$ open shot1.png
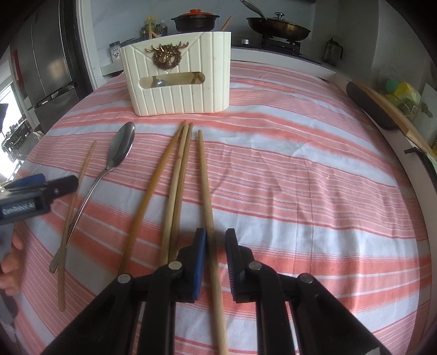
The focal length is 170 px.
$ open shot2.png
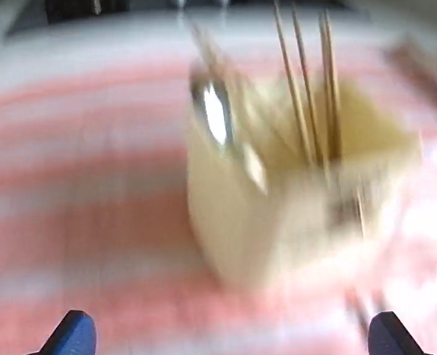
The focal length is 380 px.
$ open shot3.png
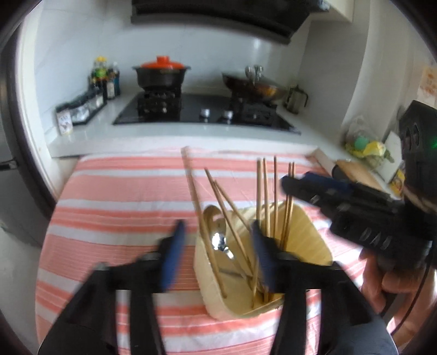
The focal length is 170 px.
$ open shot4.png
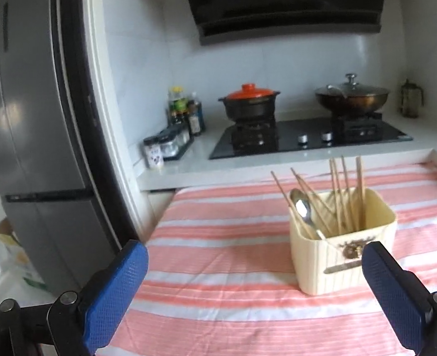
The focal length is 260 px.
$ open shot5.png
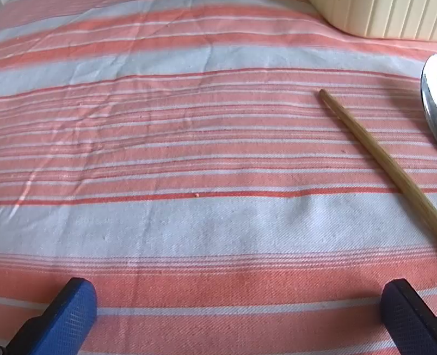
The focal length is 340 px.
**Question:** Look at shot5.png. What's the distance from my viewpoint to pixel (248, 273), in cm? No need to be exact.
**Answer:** 11 centimeters.

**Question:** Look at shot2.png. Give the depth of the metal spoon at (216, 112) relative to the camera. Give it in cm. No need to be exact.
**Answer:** The depth is 28 centimeters.

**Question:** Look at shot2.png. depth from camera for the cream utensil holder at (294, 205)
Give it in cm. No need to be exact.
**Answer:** About 23 centimeters from the camera.

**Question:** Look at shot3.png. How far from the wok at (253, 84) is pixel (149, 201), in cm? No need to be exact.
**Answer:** Best guess: 55 centimeters.

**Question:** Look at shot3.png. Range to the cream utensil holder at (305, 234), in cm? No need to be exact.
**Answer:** I'd say 21 centimeters.

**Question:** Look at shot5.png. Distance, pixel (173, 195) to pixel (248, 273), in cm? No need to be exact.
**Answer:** roughly 4 centimeters

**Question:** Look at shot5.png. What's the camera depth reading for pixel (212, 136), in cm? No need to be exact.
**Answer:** Roughly 15 centimeters from the viewpoint.

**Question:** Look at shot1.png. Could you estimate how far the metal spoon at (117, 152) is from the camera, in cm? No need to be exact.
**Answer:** About 17 centimeters.

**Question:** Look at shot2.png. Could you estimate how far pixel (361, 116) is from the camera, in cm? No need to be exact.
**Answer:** Estimated at 31 centimeters.

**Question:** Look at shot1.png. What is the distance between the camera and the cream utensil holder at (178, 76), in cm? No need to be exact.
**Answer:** Somewhere near 18 centimeters.

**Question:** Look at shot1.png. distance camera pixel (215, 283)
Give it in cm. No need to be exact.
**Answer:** The camera is 10 centimeters from pixel (215, 283).

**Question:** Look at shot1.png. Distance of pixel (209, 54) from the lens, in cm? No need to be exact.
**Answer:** 16 centimeters, roughly.

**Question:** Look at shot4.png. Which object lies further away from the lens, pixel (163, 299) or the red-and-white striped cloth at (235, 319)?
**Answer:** Pixel (163, 299) is the farther one.

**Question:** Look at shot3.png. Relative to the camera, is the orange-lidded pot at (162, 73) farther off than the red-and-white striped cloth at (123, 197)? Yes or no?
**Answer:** Yes

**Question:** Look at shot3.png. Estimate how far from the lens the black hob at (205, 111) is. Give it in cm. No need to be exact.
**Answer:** About 56 centimeters.

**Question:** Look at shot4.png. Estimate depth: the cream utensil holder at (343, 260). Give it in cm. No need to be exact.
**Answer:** 33 centimeters.

